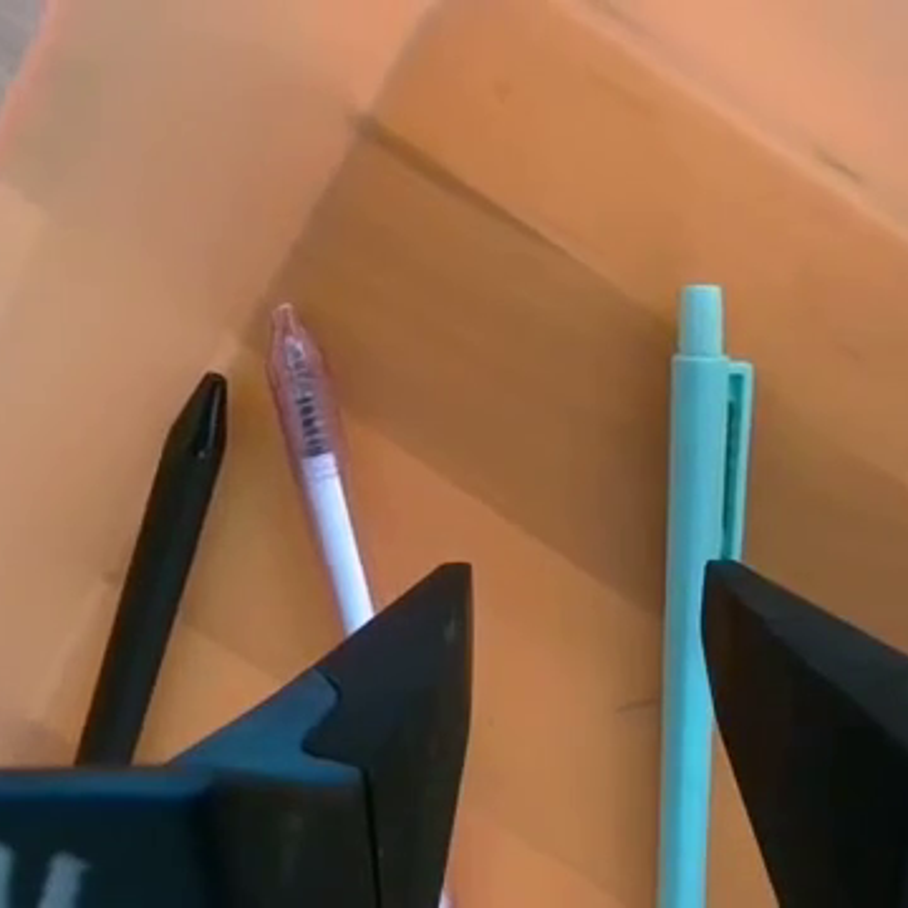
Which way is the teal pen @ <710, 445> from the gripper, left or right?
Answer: right
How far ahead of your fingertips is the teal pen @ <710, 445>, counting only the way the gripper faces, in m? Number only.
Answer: 0.032
